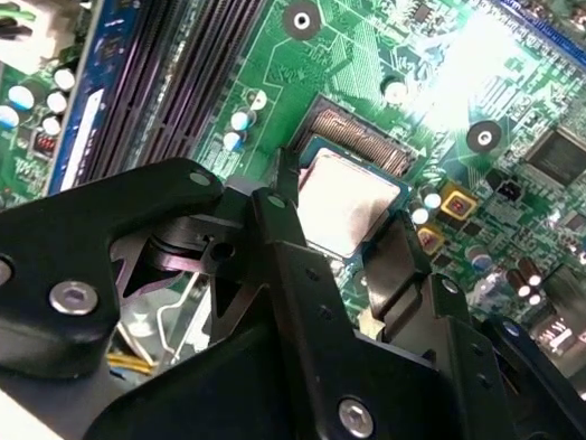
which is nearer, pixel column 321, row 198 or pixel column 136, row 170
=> Pixel column 136, row 170
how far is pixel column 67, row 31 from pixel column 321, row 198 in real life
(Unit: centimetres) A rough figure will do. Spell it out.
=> Nine centimetres
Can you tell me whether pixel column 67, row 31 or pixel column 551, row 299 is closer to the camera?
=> Pixel column 67, row 31
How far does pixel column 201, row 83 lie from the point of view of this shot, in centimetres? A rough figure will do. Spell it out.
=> Fifteen centimetres
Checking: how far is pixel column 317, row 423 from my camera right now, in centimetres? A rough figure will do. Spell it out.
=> Six centimetres
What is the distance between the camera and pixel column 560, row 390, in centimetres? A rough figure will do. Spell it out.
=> Ten centimetres
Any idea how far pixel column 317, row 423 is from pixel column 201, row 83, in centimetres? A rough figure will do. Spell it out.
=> Twelve centimetres
